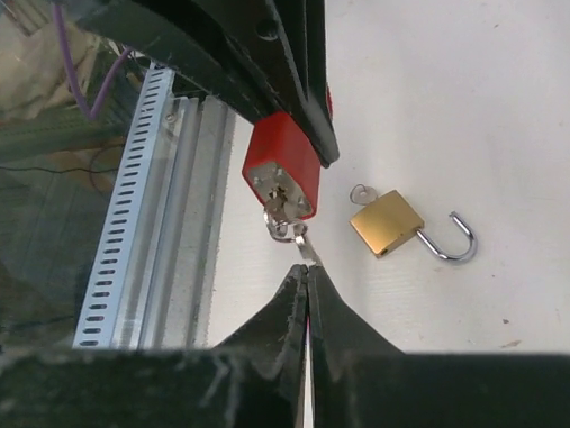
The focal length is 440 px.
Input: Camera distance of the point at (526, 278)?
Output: 12in
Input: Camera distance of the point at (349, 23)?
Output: 19in
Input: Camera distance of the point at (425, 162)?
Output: 15in
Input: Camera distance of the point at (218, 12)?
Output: 6in
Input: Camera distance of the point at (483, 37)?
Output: 17in
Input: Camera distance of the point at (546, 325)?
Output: 12in
